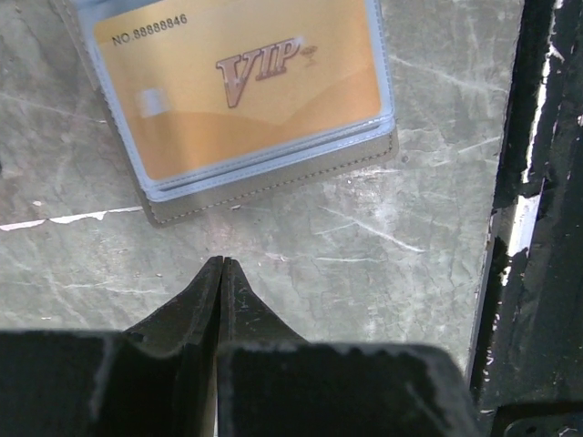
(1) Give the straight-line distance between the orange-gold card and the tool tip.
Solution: About 0.069m.
